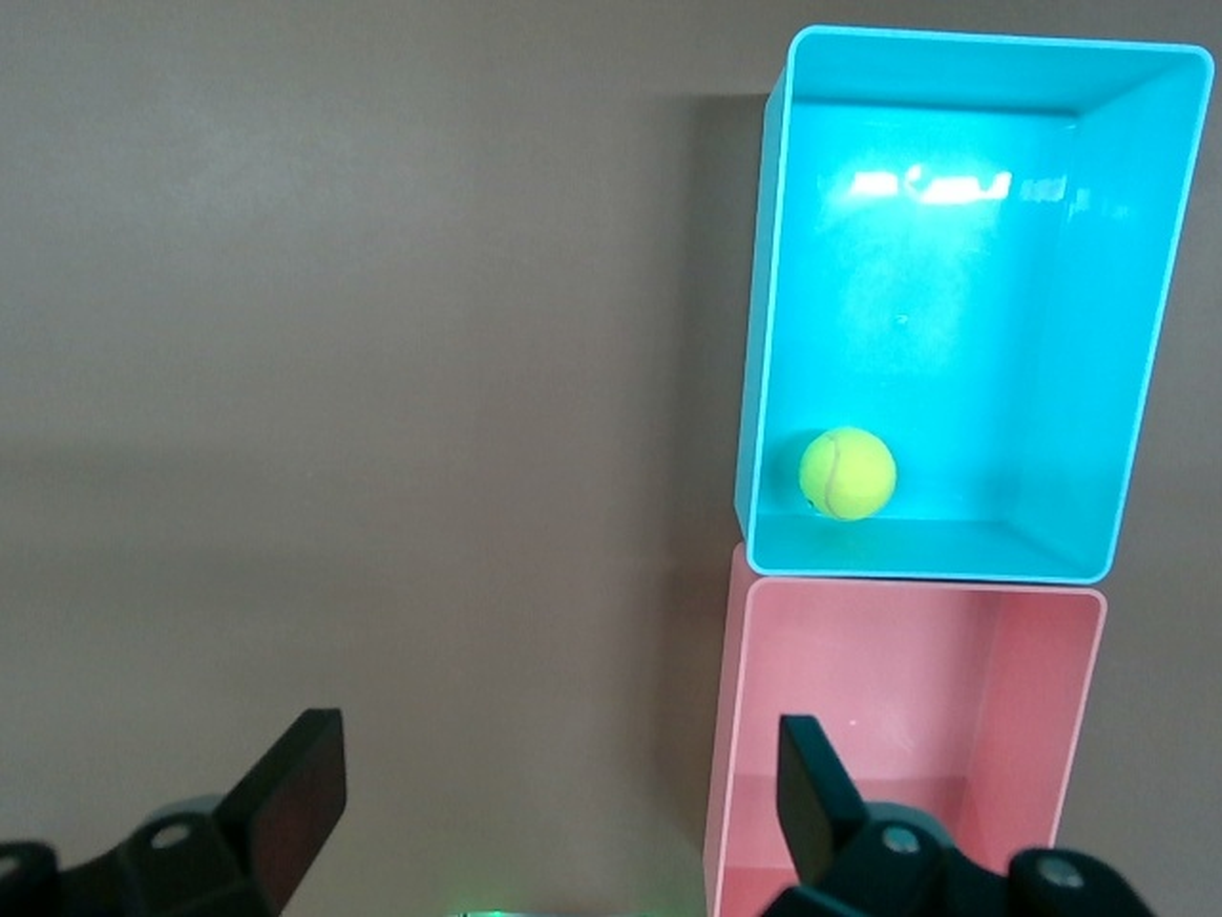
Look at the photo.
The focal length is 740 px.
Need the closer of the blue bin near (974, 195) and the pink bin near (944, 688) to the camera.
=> Pretty sure it's the blue bin.
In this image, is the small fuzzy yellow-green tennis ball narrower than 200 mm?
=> Yes
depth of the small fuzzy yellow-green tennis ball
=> Maybe 500 mm.
